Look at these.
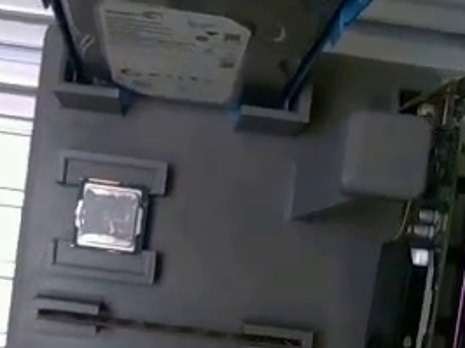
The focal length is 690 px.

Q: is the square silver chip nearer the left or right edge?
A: left
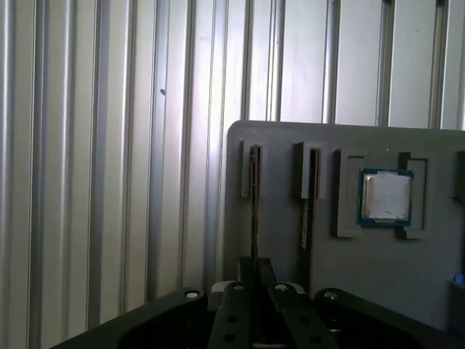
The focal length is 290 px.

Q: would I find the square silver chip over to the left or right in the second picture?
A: right
